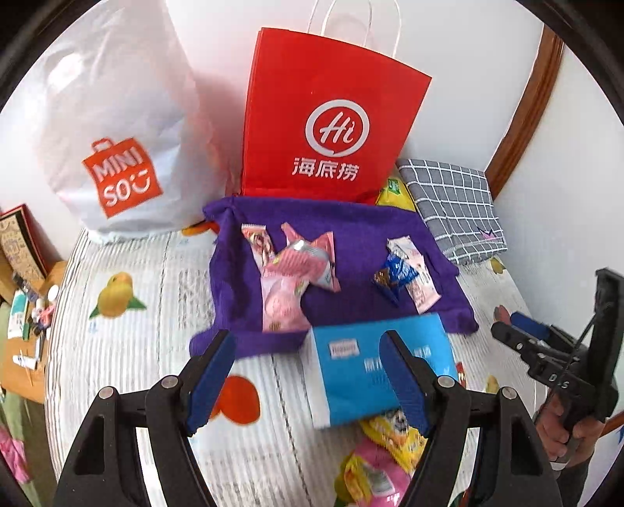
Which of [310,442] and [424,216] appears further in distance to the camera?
[424,216]

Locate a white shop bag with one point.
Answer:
(117, 137)

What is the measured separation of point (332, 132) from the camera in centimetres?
26.6

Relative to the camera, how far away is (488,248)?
0.423 meters

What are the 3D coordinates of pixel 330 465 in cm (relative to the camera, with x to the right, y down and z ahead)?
(2.2, 18.9, 17.5)

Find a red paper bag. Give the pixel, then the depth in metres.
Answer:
[327,117], 0.246 metres

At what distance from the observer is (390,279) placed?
309 millimetres

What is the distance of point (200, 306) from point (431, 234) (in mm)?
376

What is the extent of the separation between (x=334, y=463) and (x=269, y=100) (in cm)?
38.5

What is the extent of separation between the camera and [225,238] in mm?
268

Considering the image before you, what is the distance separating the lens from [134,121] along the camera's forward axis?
14.9 cm

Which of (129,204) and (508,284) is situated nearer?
(129,204)

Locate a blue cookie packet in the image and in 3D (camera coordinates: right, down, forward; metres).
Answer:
(396, 273), at (0.119, 0.003, 0.308)

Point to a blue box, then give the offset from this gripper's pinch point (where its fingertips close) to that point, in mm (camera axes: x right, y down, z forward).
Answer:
[351, 375], offset (36, 51, 52)

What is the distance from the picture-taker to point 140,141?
0.564 feet

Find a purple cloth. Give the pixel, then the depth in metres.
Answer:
(351, 234), 0.369 metres

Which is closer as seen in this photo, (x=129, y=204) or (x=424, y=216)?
(x=129, y=204)

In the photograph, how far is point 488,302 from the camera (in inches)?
14.27

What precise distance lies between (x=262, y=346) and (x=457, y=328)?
0.274 meters

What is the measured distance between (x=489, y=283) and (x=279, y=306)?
440 mm

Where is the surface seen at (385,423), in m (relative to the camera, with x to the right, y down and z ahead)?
(0.069, 0.135, 0.173)

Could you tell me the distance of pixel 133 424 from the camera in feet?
0.181
